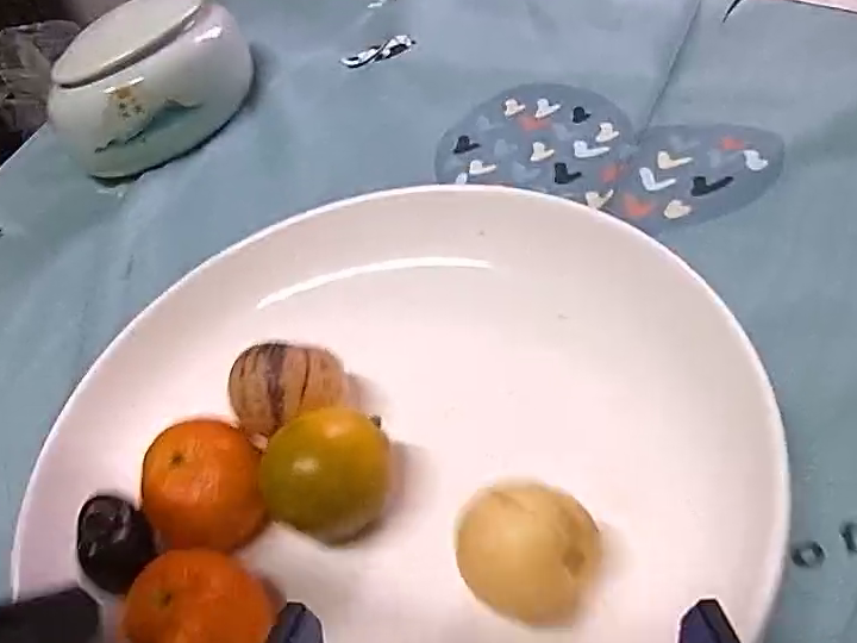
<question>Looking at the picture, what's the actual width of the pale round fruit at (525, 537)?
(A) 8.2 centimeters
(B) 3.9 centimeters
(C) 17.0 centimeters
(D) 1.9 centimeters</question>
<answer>B</answer>
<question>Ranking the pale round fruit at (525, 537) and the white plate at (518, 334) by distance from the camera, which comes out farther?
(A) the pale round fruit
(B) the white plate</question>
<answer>B</answer>
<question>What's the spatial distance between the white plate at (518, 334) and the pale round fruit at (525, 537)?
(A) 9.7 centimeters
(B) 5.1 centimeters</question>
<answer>A</answer>
